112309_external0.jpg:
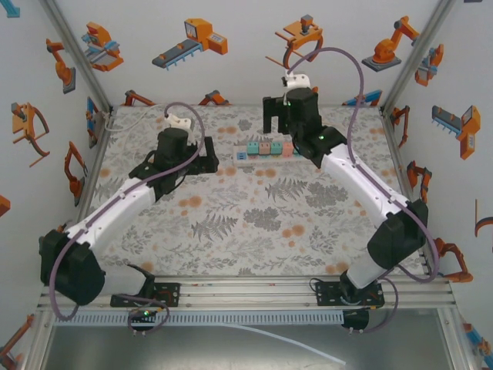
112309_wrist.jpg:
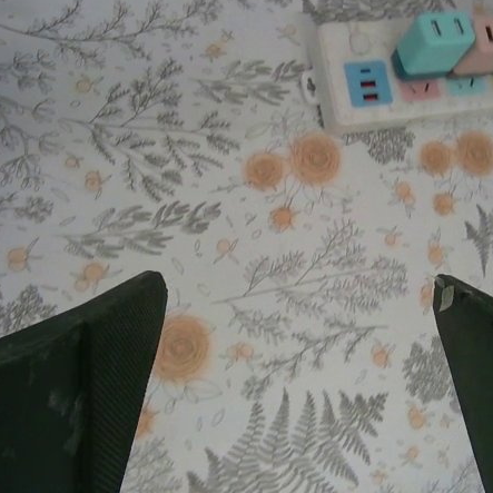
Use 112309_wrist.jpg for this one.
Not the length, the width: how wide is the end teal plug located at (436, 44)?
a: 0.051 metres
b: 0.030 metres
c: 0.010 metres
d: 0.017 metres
a
